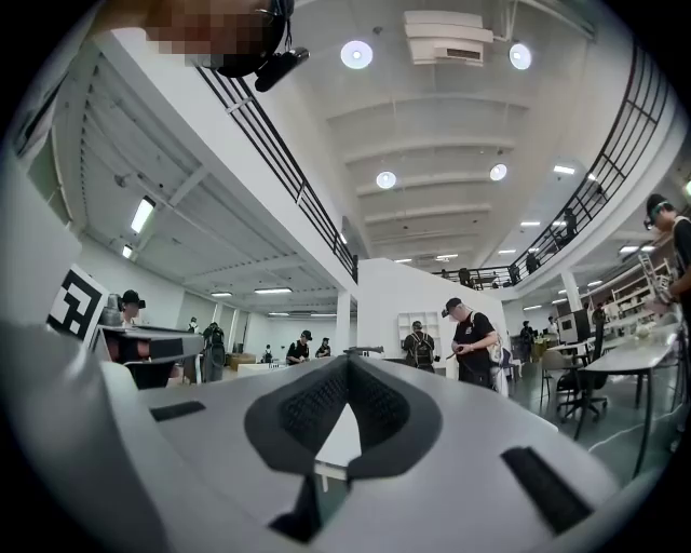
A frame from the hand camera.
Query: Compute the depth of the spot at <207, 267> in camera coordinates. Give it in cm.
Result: 355 centimeters
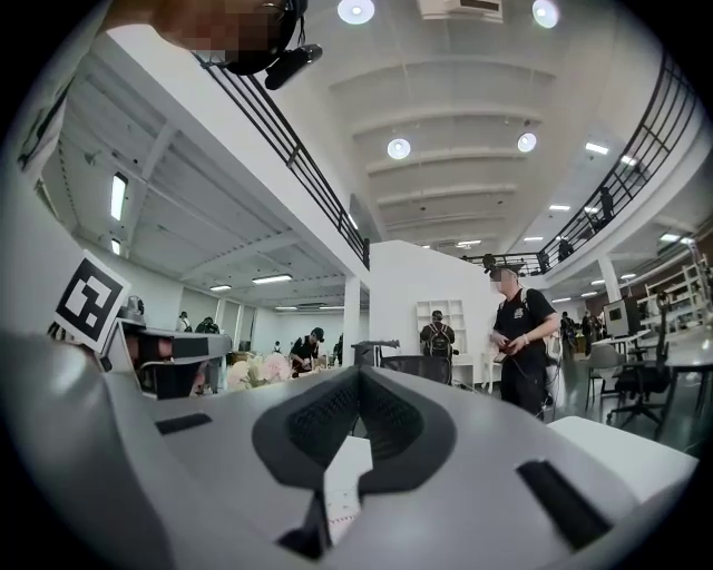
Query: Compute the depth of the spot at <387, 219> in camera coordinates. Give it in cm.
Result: 732 centimeters
